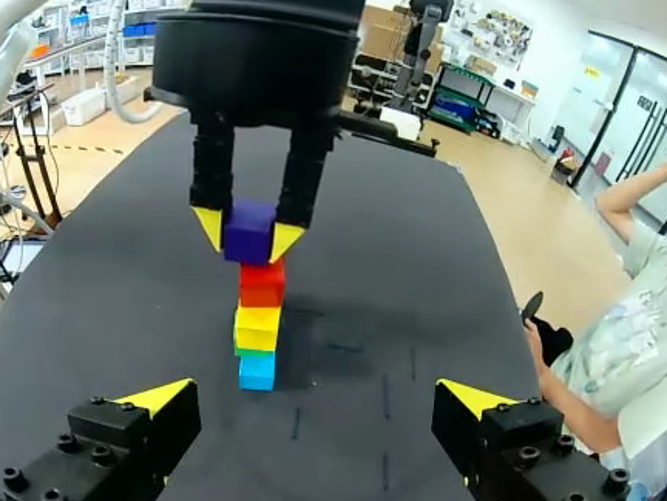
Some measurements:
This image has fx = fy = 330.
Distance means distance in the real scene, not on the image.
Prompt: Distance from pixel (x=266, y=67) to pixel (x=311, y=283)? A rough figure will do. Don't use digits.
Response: thirty-one centimetres

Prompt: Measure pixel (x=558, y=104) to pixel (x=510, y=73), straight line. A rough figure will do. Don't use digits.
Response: seventy-eight centimetres

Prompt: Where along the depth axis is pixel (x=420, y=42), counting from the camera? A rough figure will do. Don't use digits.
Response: one hundred eighty-seven centimetres

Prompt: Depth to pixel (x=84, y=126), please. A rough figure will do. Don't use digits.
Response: two hundred four centimetres

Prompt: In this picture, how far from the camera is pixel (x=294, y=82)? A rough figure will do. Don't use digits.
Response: eight centimetres

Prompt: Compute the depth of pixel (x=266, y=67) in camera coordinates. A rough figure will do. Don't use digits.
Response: eight centimetres

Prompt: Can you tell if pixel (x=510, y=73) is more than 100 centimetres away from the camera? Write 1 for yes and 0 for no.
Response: 1

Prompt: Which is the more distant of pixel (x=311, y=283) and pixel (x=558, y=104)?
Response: pixel (x=558, y=104)

